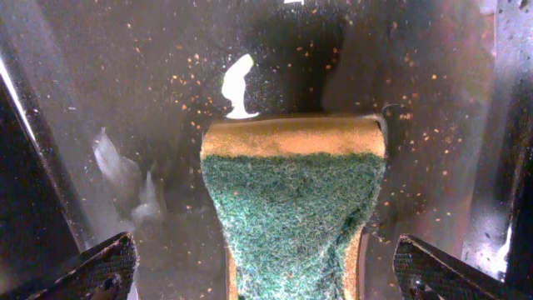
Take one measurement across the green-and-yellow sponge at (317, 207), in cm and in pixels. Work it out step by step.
True size: about 4.9 cm
Edge pixels: (216, 209), (374, 206)
Apparent size = sqrt((374 - 216)^2 + (209 - 206)^2) = 158 px
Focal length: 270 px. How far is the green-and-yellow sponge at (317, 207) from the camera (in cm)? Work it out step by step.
Depth = focal length * true size / apparent size = 270 * 4.9 / 158 = 8.4 cm
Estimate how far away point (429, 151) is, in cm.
9.3
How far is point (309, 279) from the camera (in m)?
0.090
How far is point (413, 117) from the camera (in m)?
0.089
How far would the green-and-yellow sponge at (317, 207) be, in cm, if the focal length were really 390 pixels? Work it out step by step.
Depth = focal length * true size / apparent size = 390 * 4.9 / 158 = 12.1 cm
